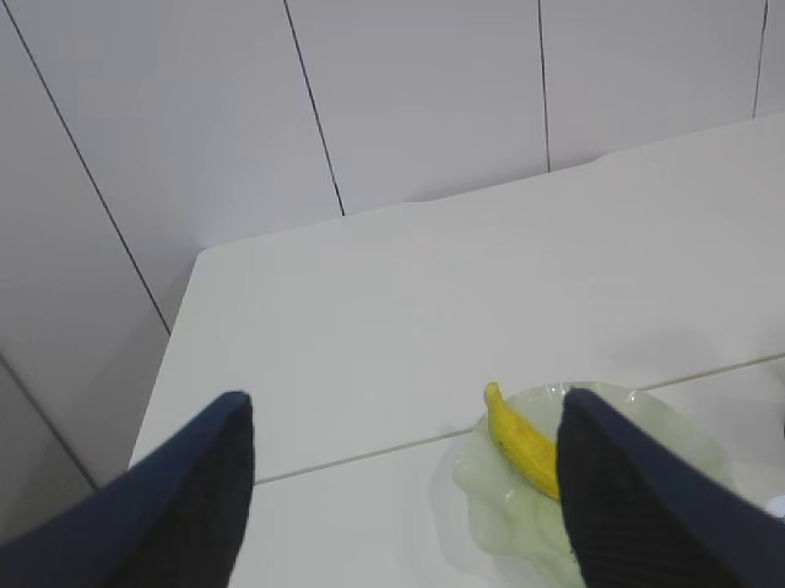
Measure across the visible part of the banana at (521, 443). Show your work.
True size ≈ 3.6 cm
Edges: (507, 457), (536, 430)
Apparent size = √((536 - 507)² + (457 - 430)²) = 40 px
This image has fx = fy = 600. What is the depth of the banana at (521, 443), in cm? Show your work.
Depth = focal length · true size / apparent size = 600 · 3.6 / 40 = 54.0 cm
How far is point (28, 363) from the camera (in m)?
1.252
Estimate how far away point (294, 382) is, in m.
0.767
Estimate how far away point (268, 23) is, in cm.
96.2
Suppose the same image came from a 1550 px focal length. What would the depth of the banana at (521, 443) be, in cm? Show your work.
Depth = focal length · true size / apparent size = 1550 · 3.6 / 40 = 139.5 cm
